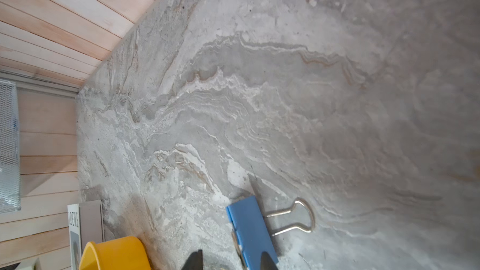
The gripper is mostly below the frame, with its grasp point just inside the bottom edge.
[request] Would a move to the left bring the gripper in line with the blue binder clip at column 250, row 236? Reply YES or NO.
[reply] NO
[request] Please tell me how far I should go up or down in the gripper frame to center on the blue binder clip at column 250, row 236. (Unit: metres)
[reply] down by 0.020 metres
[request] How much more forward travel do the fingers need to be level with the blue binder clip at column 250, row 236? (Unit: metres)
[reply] about 0.033 metres
